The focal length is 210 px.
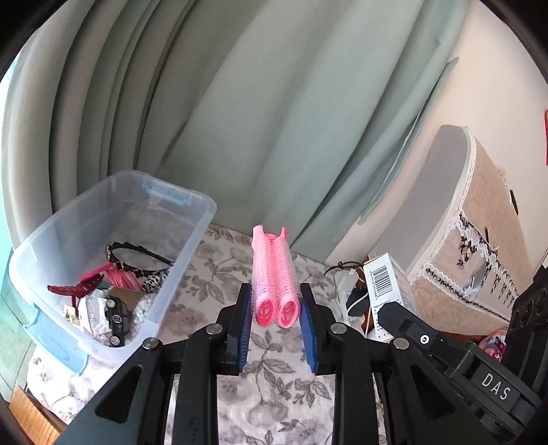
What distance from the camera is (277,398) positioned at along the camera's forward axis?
26.0 centimetres

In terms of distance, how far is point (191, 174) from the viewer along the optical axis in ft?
1.341

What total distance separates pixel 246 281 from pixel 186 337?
19.0 centimetres

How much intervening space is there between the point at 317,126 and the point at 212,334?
0.376m

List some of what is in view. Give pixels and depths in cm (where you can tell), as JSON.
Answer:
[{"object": "pink hair rollers", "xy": [274, 274], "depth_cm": 12.2}, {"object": "clear bin", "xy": [192, 239]}]

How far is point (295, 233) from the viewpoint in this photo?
20.97 inches

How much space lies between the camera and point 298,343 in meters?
0.367

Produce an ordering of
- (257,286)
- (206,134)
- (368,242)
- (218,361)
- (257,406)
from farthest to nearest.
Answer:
1. (368,242)
2. (206,134)
3. (257,406)
4. (257,286)
5. (218,361)

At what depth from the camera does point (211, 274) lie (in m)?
0.423

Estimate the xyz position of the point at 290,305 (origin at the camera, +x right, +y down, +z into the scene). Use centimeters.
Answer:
(1.0, 3.9, 10.6)

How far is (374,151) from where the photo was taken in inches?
15.90

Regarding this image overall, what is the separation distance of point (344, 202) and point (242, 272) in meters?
0.290

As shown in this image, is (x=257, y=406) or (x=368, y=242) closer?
(x=257, y=406)

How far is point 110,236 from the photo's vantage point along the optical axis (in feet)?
1.194

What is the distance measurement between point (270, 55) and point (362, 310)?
537mm

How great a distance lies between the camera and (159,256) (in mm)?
394

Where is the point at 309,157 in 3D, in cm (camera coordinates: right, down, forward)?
(7.2, -14.5, 38.7)

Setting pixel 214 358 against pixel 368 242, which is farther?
pixel 368 242
